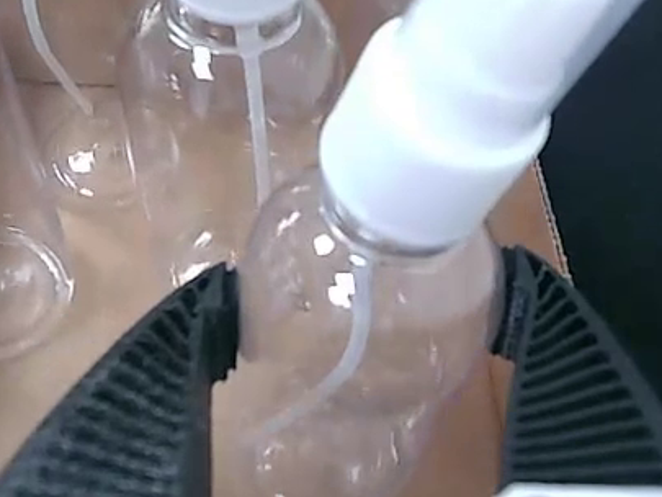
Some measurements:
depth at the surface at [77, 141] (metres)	0.22
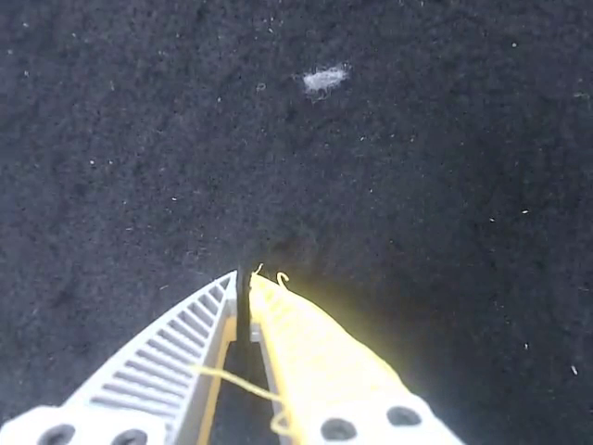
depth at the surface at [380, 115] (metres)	0.14
